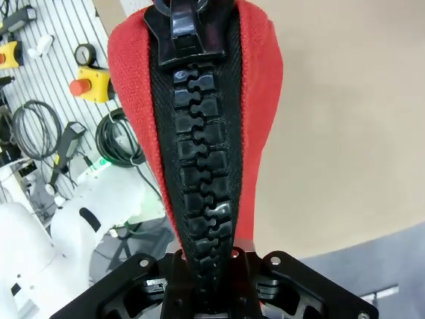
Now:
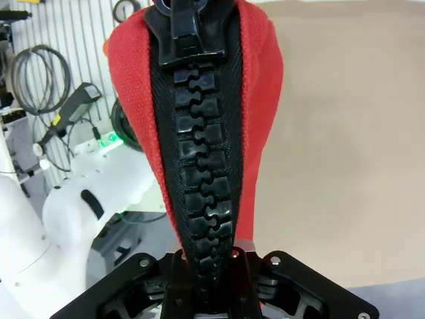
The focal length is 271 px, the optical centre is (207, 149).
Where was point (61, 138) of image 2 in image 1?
[65, 174]
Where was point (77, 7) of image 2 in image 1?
[48, 62]
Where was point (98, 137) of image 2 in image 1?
[90, 164]
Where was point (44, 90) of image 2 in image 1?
[42, 137]
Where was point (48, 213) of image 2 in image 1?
[54, 228]
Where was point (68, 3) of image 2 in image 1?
[41, 60]
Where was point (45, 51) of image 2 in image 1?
[35, 105]
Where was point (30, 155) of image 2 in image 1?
[47, 197]
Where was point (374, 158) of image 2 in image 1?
[307, 114]
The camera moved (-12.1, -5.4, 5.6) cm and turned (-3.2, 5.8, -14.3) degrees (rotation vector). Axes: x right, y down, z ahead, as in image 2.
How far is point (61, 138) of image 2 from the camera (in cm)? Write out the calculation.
Match in image 1: (65, 174)
Lens distortion: too large to triangulate
Depth ≈ 63.3 cm
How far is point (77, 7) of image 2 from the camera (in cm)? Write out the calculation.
Match in image 1: (48, 62)
Lens distortion: too large to triangulate
Depth ≈ 52.4 cm
